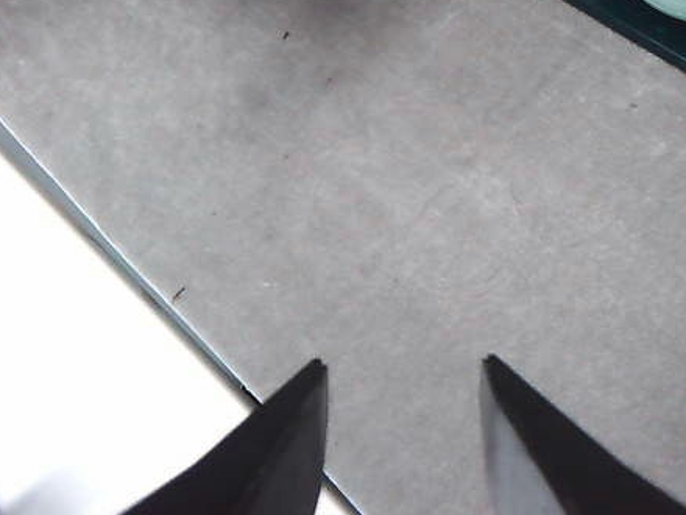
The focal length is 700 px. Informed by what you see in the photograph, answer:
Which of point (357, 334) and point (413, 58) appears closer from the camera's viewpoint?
point (357, 334)

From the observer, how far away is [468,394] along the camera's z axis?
0.32m

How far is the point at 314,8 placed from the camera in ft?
1.32

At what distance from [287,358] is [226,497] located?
0.883ft

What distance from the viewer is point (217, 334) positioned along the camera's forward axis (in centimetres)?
36.5

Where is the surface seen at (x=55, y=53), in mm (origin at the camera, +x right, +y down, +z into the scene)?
(-181, -129, 456)

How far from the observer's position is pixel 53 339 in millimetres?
393

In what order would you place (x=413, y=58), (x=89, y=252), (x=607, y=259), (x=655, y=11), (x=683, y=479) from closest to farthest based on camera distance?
(x=683, y=479) < (x=607, y=259) < (x=655, y=11) < (x=413, y=58) < (x=89, y=252)

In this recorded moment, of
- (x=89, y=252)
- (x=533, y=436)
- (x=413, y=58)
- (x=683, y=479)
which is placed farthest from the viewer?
(x=89, y=252)

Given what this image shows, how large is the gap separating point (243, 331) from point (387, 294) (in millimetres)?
76

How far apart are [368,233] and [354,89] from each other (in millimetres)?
84

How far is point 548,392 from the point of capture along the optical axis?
306mm

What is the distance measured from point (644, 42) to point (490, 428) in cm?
28.7

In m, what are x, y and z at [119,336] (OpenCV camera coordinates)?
(-0.116, 0.040, 0.381)

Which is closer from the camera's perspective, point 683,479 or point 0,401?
point 683,479

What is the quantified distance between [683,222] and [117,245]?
0.959ft

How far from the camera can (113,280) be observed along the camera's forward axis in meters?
0.39

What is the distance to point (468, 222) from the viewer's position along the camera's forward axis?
1.109ft

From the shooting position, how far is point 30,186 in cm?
43.1

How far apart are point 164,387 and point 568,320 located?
20.0 centimetres

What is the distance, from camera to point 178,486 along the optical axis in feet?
0.28

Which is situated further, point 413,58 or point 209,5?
point 209,5

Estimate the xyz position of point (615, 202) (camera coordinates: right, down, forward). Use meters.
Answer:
(0.127, -0.026, 0.318)
